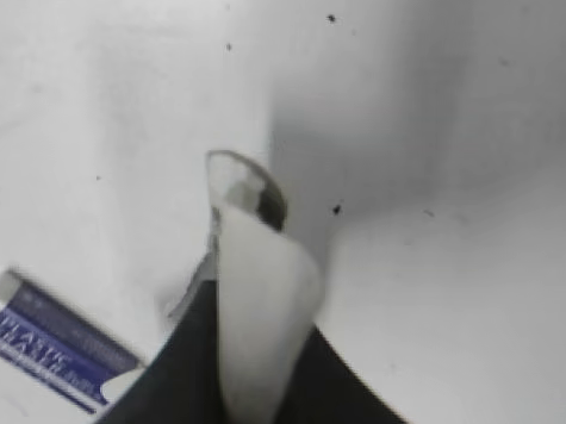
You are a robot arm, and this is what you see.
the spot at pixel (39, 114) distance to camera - 12.9 cm
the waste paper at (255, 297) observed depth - 10.2 cm
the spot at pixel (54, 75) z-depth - 12.3 cm
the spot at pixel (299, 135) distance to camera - 12.9 cm
